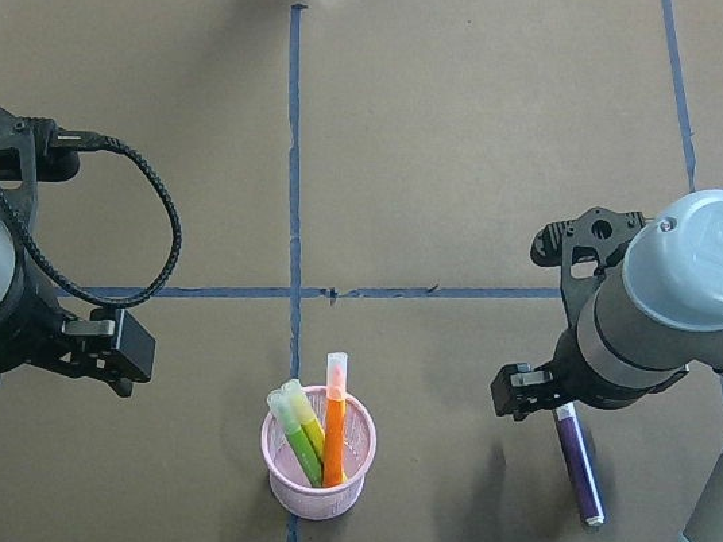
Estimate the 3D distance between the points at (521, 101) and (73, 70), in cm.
46.8
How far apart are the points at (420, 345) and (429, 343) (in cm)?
0.9
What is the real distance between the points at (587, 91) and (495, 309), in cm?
27.8
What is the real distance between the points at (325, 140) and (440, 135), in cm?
11.8
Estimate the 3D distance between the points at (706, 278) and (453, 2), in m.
0.646
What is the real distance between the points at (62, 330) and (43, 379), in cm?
35.2
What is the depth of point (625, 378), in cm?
61.9
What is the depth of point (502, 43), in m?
1.004
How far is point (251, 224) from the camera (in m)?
0.926
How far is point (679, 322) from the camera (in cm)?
52.4
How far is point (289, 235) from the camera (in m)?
0.922
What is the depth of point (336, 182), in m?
0.942
